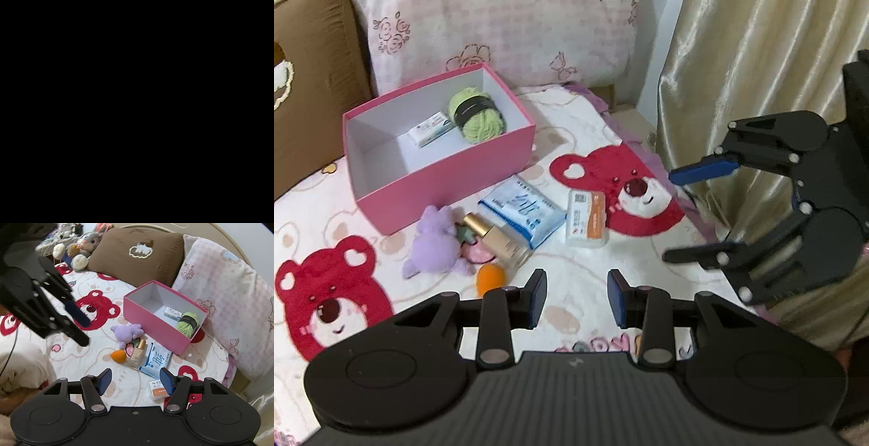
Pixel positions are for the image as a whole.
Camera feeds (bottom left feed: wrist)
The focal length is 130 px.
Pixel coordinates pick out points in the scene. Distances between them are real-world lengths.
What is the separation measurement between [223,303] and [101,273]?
0.729 m

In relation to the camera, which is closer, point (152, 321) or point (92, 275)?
point (152, 321)

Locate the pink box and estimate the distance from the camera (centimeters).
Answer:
[154, 324], 43.0 centimeters

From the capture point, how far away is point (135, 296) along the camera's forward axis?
0.509m

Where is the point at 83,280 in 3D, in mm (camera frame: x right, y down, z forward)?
(-326, -389, 694)

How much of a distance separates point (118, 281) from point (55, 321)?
67.1 cm

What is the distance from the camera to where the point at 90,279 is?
70.1cm

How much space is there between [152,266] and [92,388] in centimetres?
60.9

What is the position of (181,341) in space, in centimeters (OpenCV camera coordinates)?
(14.6, -0.1, 39.4)

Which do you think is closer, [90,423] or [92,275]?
[90,423]

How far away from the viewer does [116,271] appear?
0.673 meters

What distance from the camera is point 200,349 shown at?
18.76 inches

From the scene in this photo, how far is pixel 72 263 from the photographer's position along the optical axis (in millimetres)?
693

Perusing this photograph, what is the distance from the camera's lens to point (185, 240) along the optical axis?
403mm

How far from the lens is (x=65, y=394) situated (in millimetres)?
63

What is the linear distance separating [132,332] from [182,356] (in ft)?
0.673

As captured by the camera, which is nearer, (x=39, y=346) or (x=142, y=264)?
(x=39, y=346)

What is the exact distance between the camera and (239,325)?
39.2 centimetres
